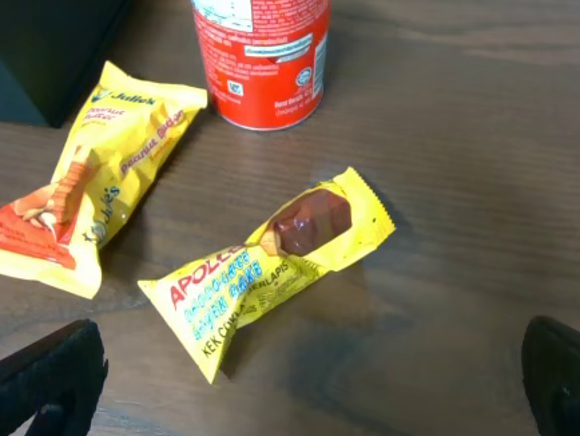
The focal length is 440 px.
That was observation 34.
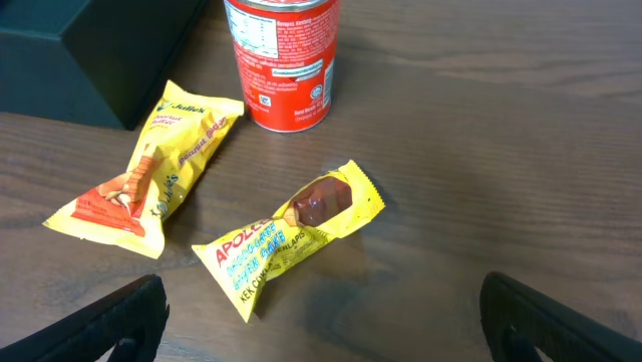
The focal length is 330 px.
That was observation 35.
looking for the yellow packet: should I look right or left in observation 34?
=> left
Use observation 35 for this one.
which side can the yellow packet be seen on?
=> left
